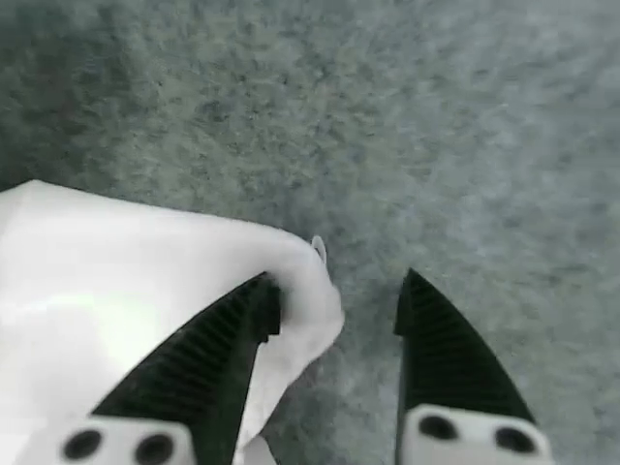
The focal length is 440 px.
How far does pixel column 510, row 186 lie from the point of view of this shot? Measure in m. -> 0.134
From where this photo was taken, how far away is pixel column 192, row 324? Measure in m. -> 0.107
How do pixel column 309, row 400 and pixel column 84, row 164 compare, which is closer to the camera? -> pixel column 84, row 164
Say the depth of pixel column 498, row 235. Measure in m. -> 0.141
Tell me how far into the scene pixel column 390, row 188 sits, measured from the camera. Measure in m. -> 0.134
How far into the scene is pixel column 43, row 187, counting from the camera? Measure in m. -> 0.131
